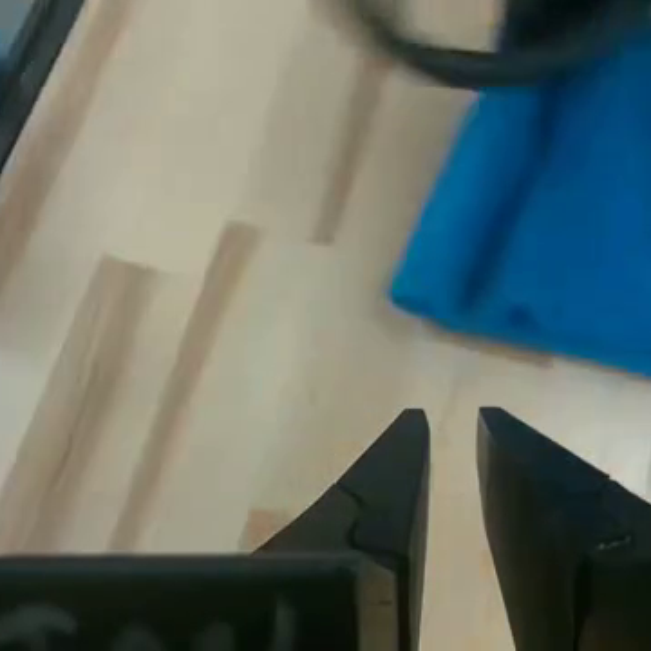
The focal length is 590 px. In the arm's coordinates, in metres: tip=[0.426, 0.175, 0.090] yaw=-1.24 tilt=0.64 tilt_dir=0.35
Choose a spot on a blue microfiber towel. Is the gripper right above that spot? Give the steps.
Blue microfiber towel: at (559, 255)
Spot straight below the gripper: (424, 461)
Error right in the picture ≈ 0.051 m
Error up in the picture ≈ 0.074 m
Picture right, in the arm's axes = (cos(yaw), sin(yaw)) = (cos(-1.24), sin(-1.24)) = (0.325, -0.946)
Picture up, in the arm's axes = (-sin(yaw), cos(yaw)) = (0.946, 0.325)
Move = error right · picture right + error up · picture up = 0.051 · (0.325, -0.946) + 0.074 · (0.946, 0.325) = (0.087, -0.024) m
Target = tip + move = (0.426, 0.175) + (0.087, -0.024) = (0.513, 0.151) m
Distance to move = √(0.087² + (-0.024)²) = 0.090 m
Lined up (within 0.02 m)? 0.090 ≥ 0.02, so no
